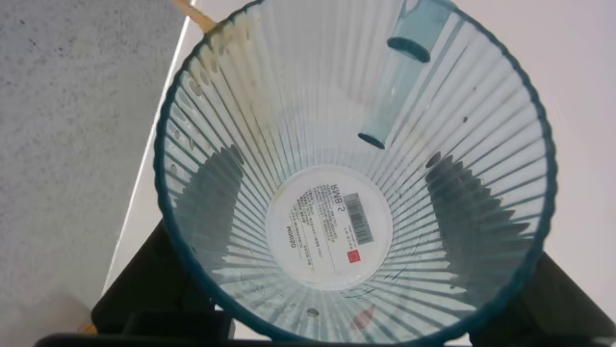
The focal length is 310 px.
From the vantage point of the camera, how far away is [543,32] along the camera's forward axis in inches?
10.76

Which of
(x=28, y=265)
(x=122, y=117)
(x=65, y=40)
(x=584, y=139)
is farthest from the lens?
(x=28, y=265)

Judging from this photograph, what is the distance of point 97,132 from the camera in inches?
14.72

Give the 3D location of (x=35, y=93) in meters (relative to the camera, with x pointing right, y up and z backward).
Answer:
(-0.234, 0.072, -0.267)

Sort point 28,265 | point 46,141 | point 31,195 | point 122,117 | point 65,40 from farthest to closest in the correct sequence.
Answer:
point 28,265, point 122,117, point 31,195, point 46,141, point 65,40

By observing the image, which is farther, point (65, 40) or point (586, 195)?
point (586, 195)

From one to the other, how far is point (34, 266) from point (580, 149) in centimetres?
70.2

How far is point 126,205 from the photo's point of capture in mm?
598

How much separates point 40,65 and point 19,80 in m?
0.020

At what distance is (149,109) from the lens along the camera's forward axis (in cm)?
43.8

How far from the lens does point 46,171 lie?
0.343m

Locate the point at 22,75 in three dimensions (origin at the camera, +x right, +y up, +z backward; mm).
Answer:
(-225, 80, -246)

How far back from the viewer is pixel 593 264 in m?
0.325

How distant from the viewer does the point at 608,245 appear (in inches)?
12.42

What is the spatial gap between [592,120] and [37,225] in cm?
62.7

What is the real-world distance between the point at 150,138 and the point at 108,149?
84mm

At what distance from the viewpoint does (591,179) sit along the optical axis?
0.980 ft

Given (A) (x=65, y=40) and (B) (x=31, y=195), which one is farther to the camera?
(B) (x=31, y=195)

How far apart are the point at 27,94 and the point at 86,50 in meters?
0.061

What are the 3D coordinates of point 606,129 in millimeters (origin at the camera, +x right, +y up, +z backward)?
(277, 43, -284)

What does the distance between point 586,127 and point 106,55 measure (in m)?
0.462

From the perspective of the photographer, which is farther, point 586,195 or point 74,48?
point 586,195

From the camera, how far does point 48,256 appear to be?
47.8 centimetres
